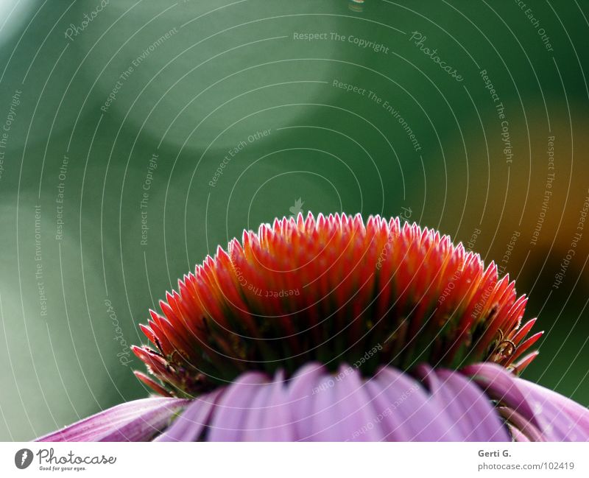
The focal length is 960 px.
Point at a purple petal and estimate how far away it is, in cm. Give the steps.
Location: (121, 423)
Endpoints: (36, 440), (188, 402)
Apparent size = sqrt((188 - 36)^2 + (440 - 402)^2) = 157 px
True size ≈ 1.3 cm
Depth = focal length * true size / apparent size = 960 * 1.3 / 157 = 7.9 cm
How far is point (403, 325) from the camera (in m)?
0.08
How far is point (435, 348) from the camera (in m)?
0.08
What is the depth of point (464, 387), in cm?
7.5
